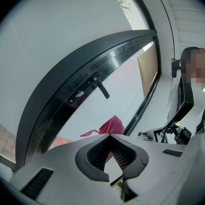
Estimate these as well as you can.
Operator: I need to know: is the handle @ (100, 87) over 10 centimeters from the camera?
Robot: yes
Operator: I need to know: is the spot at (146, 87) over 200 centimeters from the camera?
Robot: no
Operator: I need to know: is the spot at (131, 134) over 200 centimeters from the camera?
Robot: no
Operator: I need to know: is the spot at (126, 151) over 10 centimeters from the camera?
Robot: no
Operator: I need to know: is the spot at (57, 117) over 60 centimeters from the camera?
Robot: no
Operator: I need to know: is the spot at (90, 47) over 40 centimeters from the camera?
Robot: no
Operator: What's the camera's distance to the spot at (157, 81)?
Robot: It's roughly 84.9 centimeters from the lens.
